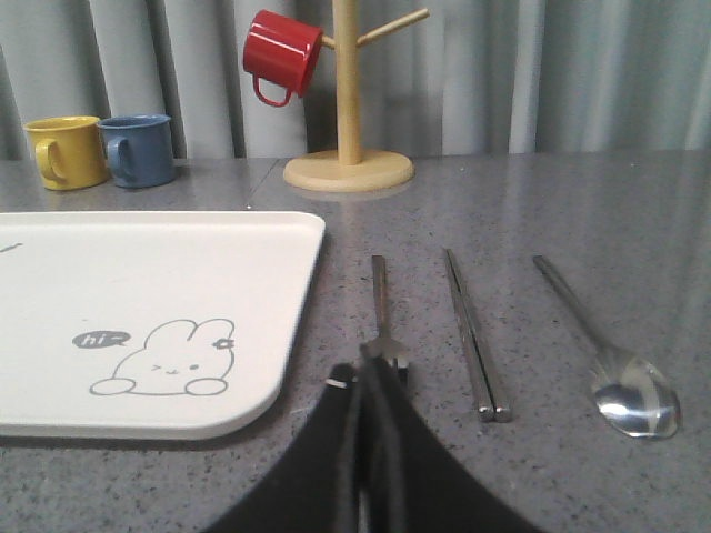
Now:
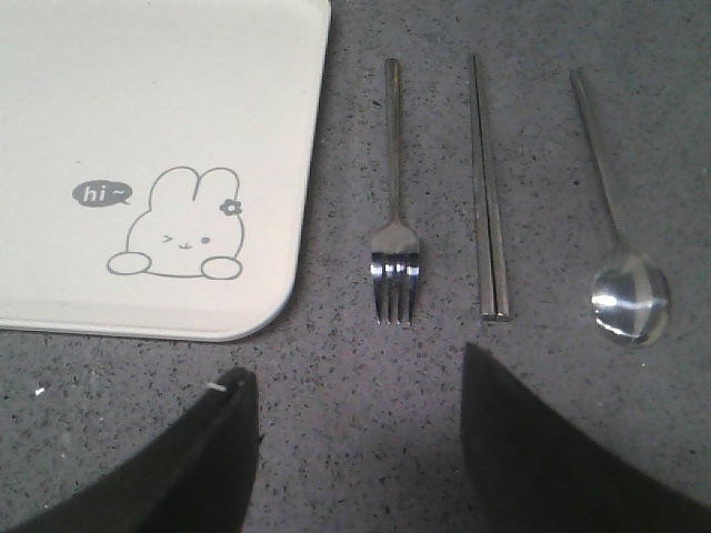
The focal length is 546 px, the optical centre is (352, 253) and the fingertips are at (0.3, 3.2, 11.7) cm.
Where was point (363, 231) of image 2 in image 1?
[353, 358]
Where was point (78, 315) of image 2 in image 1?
[46, 426]
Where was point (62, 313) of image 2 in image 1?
[31, 426]
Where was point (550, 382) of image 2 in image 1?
[567, 473]
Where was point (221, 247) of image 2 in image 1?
[209, 371]
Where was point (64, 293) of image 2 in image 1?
[39, 410]
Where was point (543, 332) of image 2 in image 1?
[549, 430]
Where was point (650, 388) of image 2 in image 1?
[681, 474]
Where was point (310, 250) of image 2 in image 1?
[299, 373]
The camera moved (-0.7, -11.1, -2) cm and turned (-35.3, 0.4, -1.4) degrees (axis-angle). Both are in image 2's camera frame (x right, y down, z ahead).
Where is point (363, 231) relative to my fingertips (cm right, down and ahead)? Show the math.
In image 1: (353, 358)
Lens distortion: small
Without the rotation = (353, 358) rotated by (35.3, -0.4, 1.4) degrees = (351, 5)
Parallax in y = 5 - 231 = -226 px
Pixels from centre = 5 - 253 = -248 px
Depth = (focal length × move down - pixels from centre × move ahead) / parallax = (546 × (-11.1) - (-248) × (-2)) / (-226) = (-6060.6 - 496) / (-226) = -6556.6 / (-226) = 29.0 cm
Right of the camera = (x - centre x) × depth / focal length = (363 - 352) × 29.0 / 546 = 0.6 cm
Down from the camera = (y - centre y) × depth / focal length = (231 - 253) × 29.0 / 546 = -1.2 cm
From the fingertips = (right, down, depth) - fingertips = (0.6, -1.2, 29.0) - (0.3, 3.2, 11.7) = (0.3, -4.4, 17.3) cm
Is that point where the fingertips would close? no
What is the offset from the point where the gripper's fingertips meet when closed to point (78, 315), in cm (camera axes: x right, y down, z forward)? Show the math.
In image 1: (46, 426)
Lens distortion: small
Without the rotation = (46, 426) rotated by (35.3, -0.4, 1.4) degrees = (39, 71)
Parallax in y = 71 - 315 = -244 px
Pixels from centre = 71 - 253 = -182 px
Depth = (focal length × move down - pixels from centre × move ahead) / parallax = (546 × (-11.1) - (-182) × (-2)) / (-244) = (-6060.6 - 364) / (-244) = -6424.6 / (-244) = 26.3 cm
Right of the camera = (x - centre x) × depth / focal length = (78 - 352) × 26.3 / 546 = -13.2 cm
Down from the camera = (y - centre y) × depth / focal length = (315 - 253) × 26.3 / 546 = 3.0 cm
From the fingertips = (right, down, depth) - fingertips = (-13.2, 3.0, 26.3) - (0.3, 3.2, 11.7) = (-13.5, -0.2, 14.6) cm
Is that point where the fingertips would close? no
